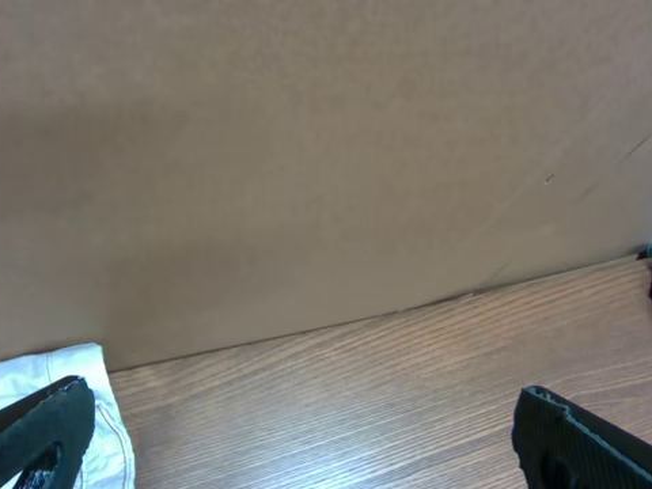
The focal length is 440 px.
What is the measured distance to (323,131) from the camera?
0.772 ft

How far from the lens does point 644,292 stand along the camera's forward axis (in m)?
0.67

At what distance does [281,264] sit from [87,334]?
0.543ft

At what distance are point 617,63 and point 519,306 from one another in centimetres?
39.1

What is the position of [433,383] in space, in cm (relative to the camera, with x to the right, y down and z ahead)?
(12.3, 15.9, 50.8)

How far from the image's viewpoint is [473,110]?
26.6 centimetres

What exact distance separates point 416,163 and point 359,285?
17.8 centimetres

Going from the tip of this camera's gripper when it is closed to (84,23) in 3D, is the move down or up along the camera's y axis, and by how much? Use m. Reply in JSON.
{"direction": "up", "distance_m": 0.110}

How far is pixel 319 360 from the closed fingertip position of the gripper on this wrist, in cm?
41.2

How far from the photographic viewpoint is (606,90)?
0.30m

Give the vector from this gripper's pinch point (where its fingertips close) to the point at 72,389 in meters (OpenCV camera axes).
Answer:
(-0.046, -0.005, -0.009)

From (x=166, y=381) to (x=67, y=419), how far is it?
392 mm

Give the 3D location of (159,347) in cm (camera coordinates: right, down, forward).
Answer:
(-15.9, 9.8, 41.3)

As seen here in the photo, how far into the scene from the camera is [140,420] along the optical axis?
0.42 meters

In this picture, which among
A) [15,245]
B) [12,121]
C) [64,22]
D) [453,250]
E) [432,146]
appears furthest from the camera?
[453,250]

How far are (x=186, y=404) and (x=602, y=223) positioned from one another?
520mm

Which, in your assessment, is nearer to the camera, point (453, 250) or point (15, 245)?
point (15, 245)

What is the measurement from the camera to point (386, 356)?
51.6 cm

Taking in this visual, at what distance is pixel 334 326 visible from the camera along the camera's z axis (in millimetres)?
525

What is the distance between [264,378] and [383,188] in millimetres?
267

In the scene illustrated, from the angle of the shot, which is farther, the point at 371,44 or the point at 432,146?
the point at 432,146

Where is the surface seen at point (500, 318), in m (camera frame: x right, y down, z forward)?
(0.228, 0.097, 0.586)

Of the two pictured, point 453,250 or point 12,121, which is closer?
point 12,121

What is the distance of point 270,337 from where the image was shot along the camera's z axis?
486 millimetres

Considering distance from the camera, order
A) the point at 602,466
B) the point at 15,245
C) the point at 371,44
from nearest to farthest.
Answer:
1. the point at 602,466
2. the point at 371,44
3. the point at 15,245

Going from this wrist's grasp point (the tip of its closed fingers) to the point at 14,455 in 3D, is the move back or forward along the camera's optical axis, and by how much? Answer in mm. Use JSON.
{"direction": "back", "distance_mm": 27}

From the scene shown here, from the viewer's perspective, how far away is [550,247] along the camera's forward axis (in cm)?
55.5
